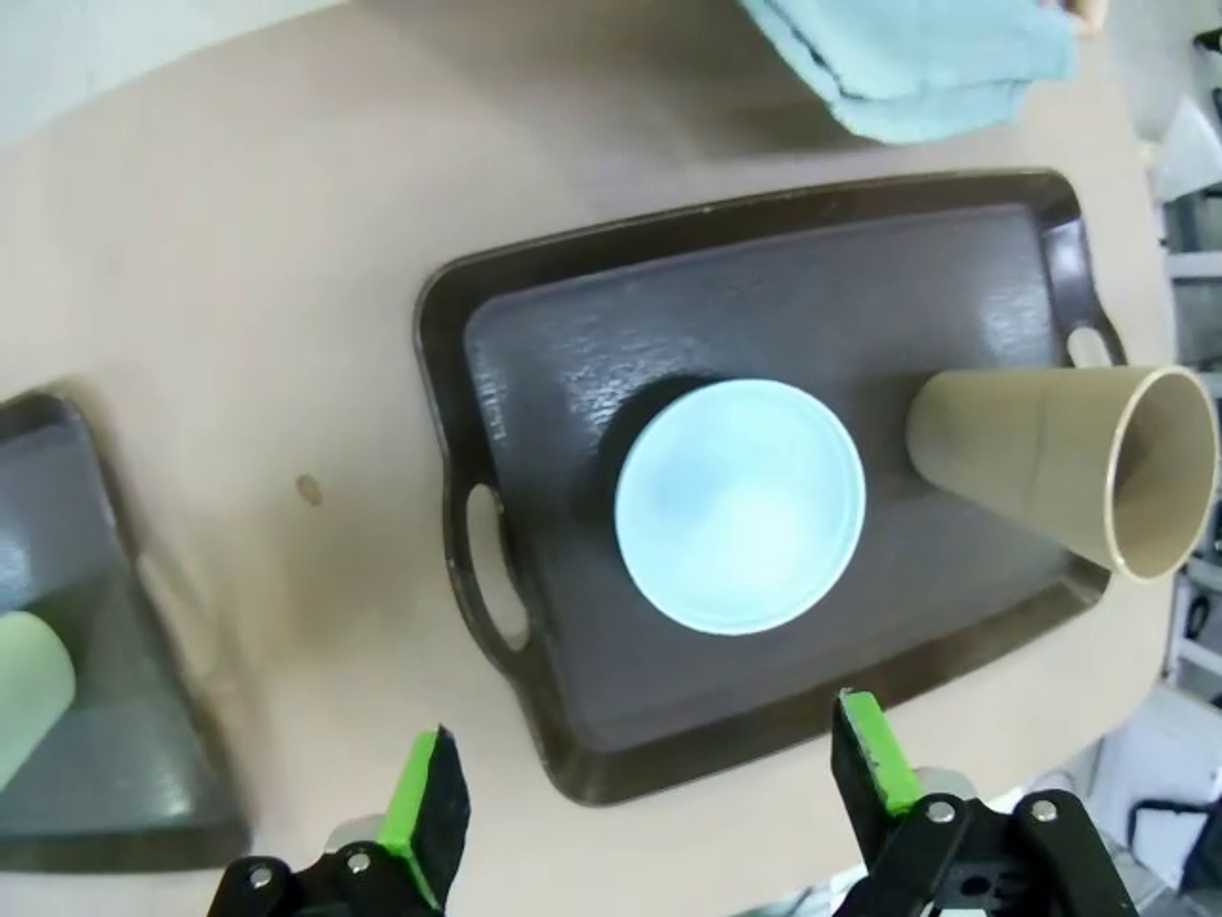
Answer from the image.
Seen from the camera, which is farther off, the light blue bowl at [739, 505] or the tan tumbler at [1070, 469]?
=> light blue bowl
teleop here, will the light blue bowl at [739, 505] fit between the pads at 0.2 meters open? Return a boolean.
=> true
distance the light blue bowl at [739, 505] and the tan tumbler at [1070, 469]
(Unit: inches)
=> 5.9
